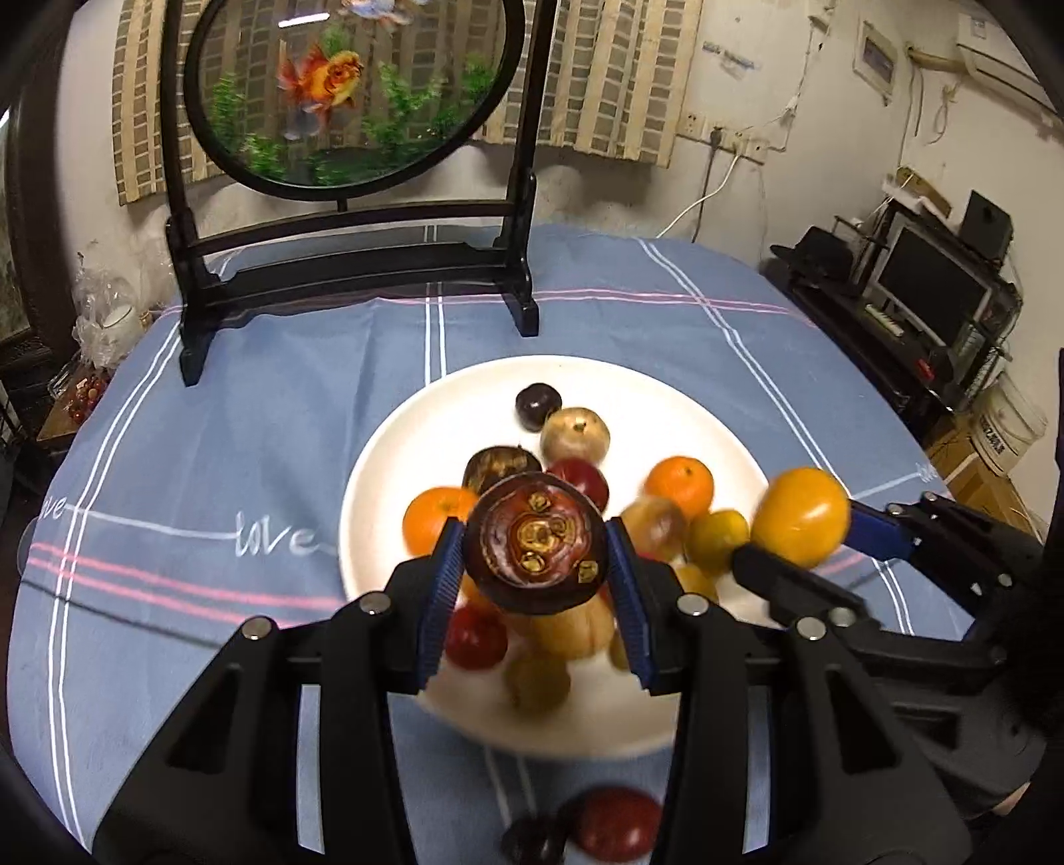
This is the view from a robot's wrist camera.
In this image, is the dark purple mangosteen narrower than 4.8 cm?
Yes
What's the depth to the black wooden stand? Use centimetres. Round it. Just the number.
35
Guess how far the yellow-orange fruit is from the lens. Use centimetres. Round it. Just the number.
11
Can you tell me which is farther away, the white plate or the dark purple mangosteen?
white plate
